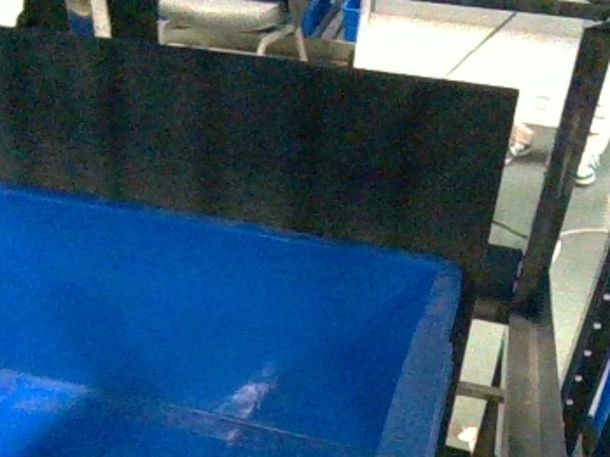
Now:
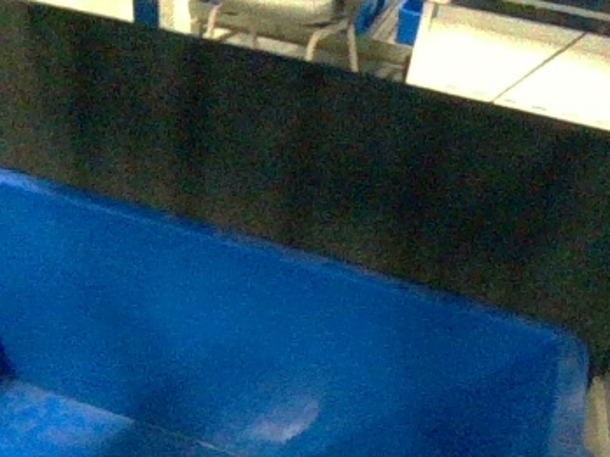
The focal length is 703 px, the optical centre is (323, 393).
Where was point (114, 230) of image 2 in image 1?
[55, 214]
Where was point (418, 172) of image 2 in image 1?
[304, 136]
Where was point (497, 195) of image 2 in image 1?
[372, 148]
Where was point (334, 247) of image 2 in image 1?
[245, 209]
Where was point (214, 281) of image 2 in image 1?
[145, 249]
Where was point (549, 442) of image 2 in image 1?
[416, 339]
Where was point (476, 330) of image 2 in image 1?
[369, 266]
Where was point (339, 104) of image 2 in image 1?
[232, 84]
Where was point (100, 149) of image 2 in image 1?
[37, 146]
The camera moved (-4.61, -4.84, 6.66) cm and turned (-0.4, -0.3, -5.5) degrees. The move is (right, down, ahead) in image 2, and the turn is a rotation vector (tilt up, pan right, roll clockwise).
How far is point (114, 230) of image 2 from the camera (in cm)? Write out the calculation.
Match in image 1: (55, 214)
Lens distortion: small
With the camera's turn undone = (55, 214) rotated by (0.4, 0.3, 5.5) degrees = (77, 184)
Disparity in y = 184 - 230 = -46 px
Pixels from centre = 184 - 393 = -209 px
Depth = (focal length * move down - pixels from centre * move ahead) / disparity = (703 * (-4.84) - (-209) * 6.66) / (-46) = (-3402.52 - (-1391.94)) / (-46) = -2010.58 / (-46) = 43.7 cm
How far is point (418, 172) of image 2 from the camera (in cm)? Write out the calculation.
Match in image 1: (304, 136)
Lens distortion: small
With the camera's turn undone = (304, 136) rotated by (0.4, 0.3, 5.5) degrees = (333, 130)
Disparity in x = 333 - 418 = -85 px
Pixels from centre = 333 - 323 = 10 px
Depth = (focal length * move right - pixels from centre * move ahead) / disparity = (703 * (-4.61) - 10 * 6.66) / (-85) = (-3240.83 - 66.6) / (-85) = -3307.43 / (-85) = 38.9 cm
